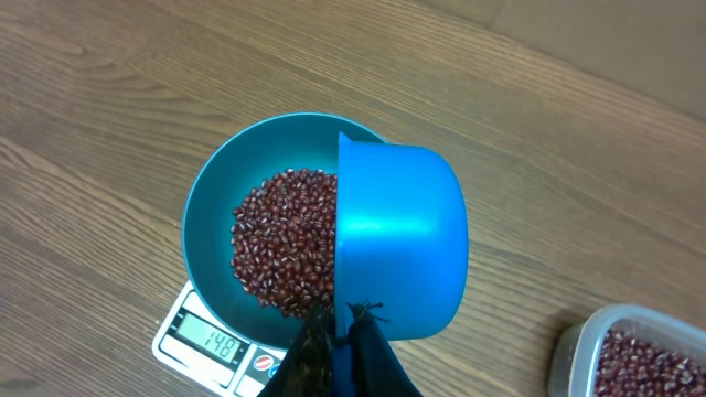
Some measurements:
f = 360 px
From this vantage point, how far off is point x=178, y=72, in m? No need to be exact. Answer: 0.39 m or so.
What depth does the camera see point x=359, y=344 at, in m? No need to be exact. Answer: Depth: 0.07 m.
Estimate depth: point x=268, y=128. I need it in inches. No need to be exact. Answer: I'd estimate 11 in.
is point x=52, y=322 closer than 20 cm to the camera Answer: No
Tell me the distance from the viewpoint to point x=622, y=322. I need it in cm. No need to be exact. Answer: Around 28 cm.
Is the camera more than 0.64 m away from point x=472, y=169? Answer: No
